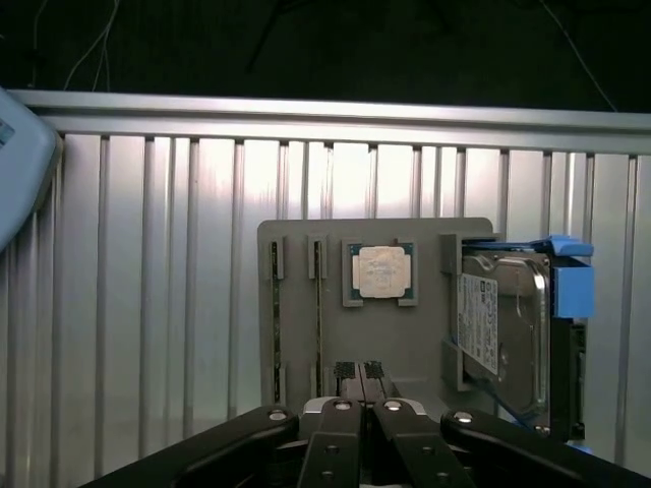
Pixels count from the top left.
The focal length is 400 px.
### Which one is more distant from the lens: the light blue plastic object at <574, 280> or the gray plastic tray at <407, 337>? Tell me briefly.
The gray plastic tray is more distant.

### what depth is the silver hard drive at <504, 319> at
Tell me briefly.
25 cm from the camera.

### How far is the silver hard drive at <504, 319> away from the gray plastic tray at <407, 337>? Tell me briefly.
About 12 cm.

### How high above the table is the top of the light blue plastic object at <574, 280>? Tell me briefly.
It reaches 16 cm.

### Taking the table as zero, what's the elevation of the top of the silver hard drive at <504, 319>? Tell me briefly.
It reaches 15 cm.

